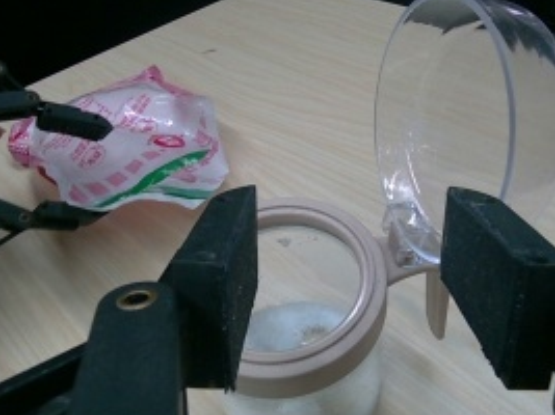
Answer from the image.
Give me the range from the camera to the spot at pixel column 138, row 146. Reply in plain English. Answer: About 30.3 cm.
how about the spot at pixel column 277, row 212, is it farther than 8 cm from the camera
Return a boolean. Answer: true
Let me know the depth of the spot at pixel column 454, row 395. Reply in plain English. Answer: Roughly 21.7 cm.
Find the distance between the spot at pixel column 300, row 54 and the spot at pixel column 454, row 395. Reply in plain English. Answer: ~37.4 cm
